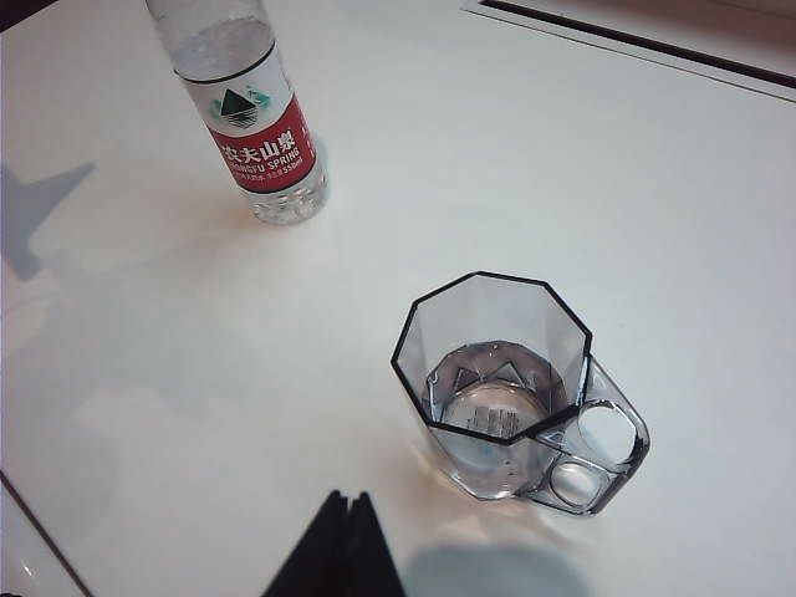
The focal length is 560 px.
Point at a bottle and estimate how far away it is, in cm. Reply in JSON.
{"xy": [219, 42], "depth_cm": 31.6}
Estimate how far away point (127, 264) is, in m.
0.43
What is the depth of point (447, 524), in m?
0.29
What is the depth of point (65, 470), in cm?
33.6
